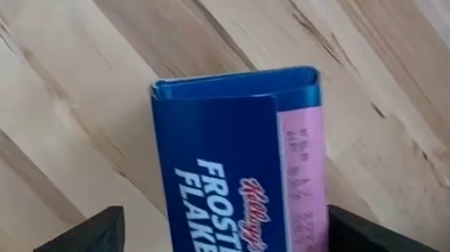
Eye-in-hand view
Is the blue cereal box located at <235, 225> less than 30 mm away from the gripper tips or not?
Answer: Yes
